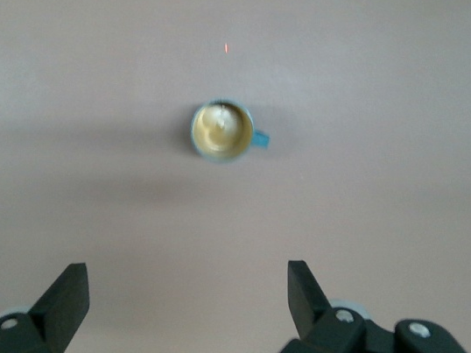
Q1. What's the distance from my viewpoint to the cup?
Options: 1068 millimeters | 2158 millimeters | 529 millimeters
A1. 529 millimeters

Q2. Teleop here, how wide is the cup so I can set the jaws?
Options: 144 millimeters | 98 millimeters | 67 millimeters
A2. 98 millimeters

